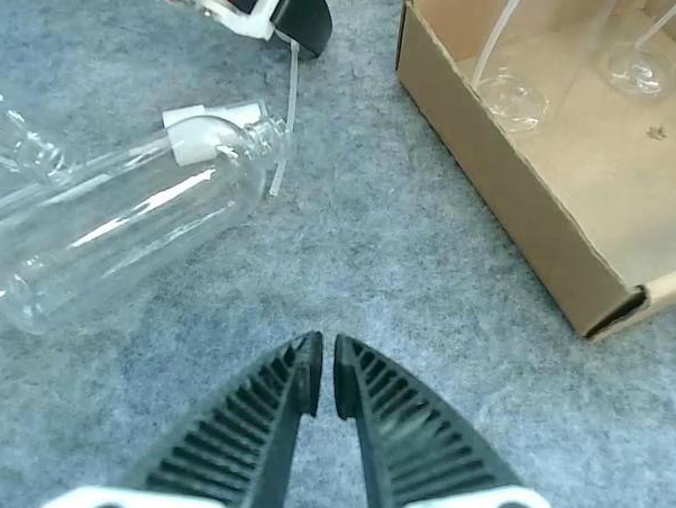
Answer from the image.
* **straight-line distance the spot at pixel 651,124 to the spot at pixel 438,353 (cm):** 15.4
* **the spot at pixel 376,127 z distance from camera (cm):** 23.0
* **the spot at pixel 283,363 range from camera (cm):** 11.6
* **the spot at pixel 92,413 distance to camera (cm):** 16.9
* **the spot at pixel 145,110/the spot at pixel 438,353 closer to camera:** spot at pixel 438,353
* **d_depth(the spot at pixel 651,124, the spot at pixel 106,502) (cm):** 15.9
